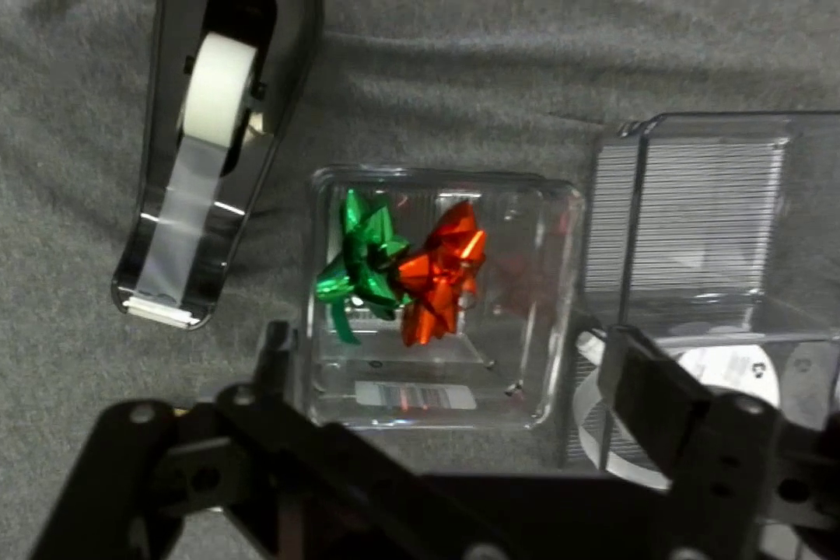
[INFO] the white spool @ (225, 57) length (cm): 4.1
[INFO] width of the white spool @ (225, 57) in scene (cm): 2.2
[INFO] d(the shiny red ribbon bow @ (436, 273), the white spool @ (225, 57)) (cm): 12.1
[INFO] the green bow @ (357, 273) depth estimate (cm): 23.0
